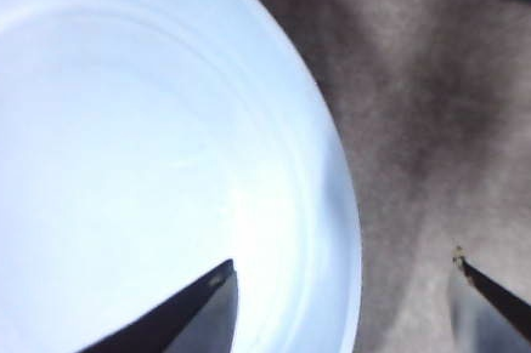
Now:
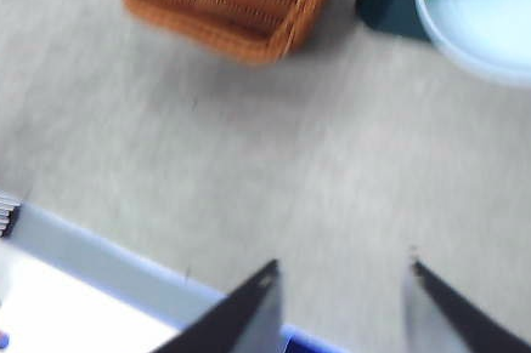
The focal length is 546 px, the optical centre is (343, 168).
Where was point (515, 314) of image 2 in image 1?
out of view
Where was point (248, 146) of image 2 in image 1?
out of view
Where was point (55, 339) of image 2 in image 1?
out of view
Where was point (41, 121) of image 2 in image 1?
out of view
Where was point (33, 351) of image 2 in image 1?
out of view
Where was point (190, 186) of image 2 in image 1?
out of view
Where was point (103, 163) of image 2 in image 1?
out of view
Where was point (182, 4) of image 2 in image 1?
out of view
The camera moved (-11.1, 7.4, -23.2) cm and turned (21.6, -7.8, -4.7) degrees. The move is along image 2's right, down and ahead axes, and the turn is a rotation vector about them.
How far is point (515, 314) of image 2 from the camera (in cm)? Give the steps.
In image 1: out of view, so can't triangulate
Estimated depth ~ 36.3 cm
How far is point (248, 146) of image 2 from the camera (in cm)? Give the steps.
In image 1: out of view, so can't triangulate
Estimated depth ~ 47.8 cm
